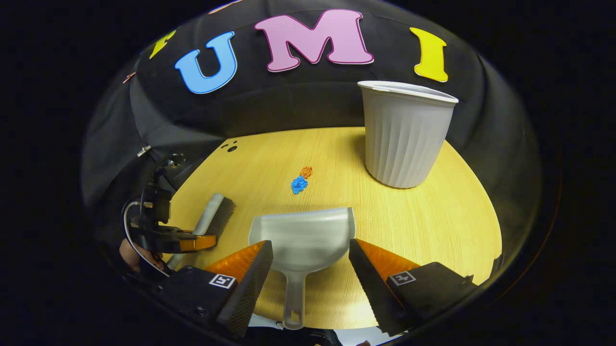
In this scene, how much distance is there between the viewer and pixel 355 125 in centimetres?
59.3

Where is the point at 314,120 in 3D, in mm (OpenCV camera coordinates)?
(27, -264, 597)

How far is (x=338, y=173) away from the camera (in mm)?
403

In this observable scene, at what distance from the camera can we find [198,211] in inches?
14.44

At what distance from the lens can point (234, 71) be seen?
0.409 metres

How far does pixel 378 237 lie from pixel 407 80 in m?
0.592

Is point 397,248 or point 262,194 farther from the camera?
point 262,194

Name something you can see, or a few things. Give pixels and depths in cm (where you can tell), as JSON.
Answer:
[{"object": "scraps", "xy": [299, 184], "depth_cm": 37.2}, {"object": "dustpan", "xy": [302, 233], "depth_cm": 27.2}, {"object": "table", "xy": [433, 226], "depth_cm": 22.4}, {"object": "white ribbed garbage bin", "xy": [406, 134], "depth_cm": 22.2}, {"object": "broom", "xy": [213, 218]}]

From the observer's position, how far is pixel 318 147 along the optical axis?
0.521 metres

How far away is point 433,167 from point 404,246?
0.296 meters

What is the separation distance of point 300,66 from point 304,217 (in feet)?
1.779

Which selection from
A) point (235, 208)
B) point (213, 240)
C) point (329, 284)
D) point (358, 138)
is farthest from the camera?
point (358, 138)

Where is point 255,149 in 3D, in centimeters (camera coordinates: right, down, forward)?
(-21.5, -12.9, 59.6)

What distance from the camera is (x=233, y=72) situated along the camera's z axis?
1.352 feet

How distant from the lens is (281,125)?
0.634m

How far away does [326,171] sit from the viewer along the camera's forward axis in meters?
0.415

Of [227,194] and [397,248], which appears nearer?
[397,248]

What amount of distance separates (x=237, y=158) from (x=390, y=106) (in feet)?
1.825
